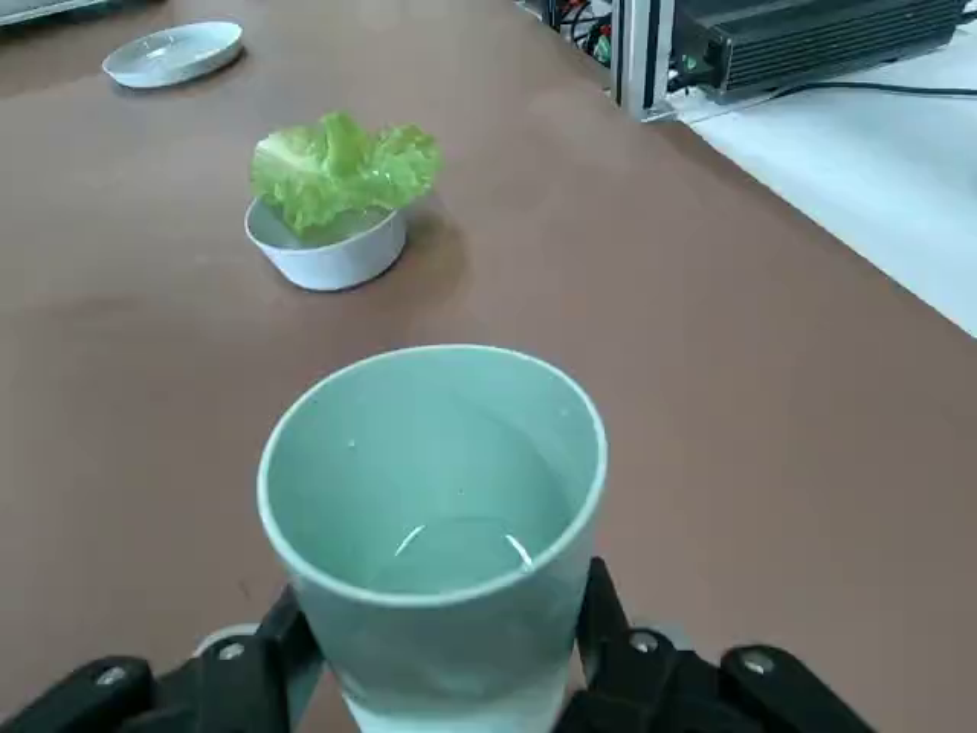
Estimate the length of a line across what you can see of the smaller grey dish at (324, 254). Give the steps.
True size ~ 10.2 cm
Edges: (252, 241), (401, 254)
Size in pixels = sqrt((401 - 252)**2 + (254 - 241)**2) = 150 px
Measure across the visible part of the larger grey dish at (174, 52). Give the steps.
True size ~ 17.3 cm
Edges: (109, 75), (241, 37)
Size in pixels = sqrt((241 - 109)**2 + (75 - 37)**2) = 137 px
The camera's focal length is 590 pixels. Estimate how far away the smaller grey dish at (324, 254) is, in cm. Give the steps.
Depth = focal length * true size / size in pixels = 590 * 10.2 / 150 = 40.1 cm
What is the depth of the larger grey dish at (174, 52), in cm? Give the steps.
Depth = focal length * true size / size in pixels = 590 * 17.3 / 137 = 74.5 cm
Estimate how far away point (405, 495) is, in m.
0.154
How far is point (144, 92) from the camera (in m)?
0.748
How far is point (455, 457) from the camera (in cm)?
15.1
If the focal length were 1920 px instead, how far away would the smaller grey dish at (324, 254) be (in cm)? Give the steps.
Depth = focal length * true size / size in pixels = 1920 * 10.2 / 150 = 130.6 cm
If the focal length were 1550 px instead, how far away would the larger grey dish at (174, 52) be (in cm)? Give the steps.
Depth = focal length * true size / size in pixels = 1550 * 17.3 / 137 = 195.7 cm
